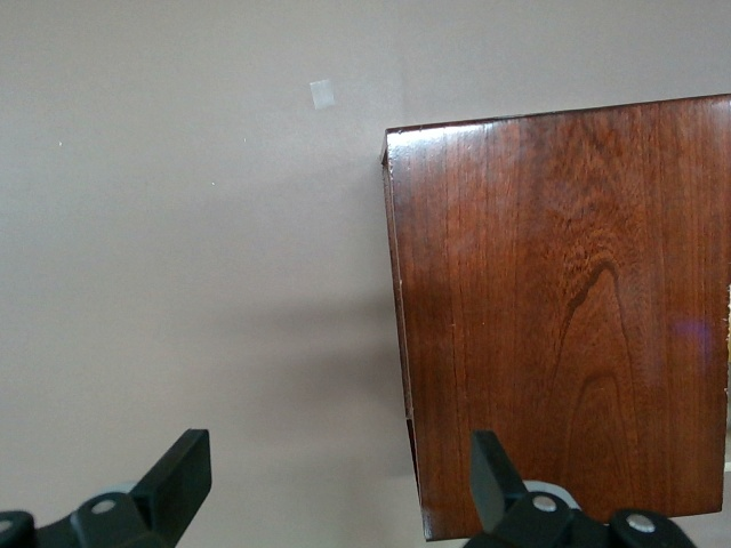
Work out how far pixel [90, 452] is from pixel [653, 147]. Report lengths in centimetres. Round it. 71 centimetres
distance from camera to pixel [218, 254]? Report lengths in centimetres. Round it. 54 centimetres
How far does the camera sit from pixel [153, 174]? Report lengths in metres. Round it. 0.52 metres
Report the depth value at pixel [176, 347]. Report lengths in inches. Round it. 22 inches
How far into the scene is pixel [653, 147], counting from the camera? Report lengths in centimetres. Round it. 32 centimetres
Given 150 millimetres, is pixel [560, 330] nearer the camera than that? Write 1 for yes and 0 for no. 0
